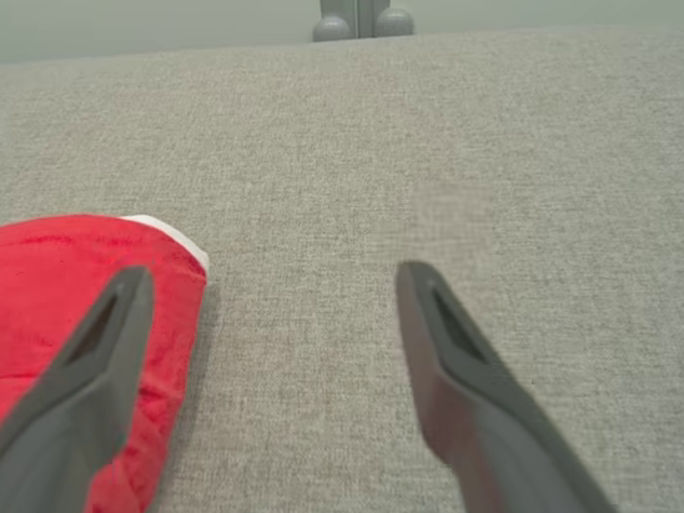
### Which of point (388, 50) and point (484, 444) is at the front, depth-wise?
point (484, 444)

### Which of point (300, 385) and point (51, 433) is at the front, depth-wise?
point (51, 433)

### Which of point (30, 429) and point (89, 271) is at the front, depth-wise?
point (30, 429)

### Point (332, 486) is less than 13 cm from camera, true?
no

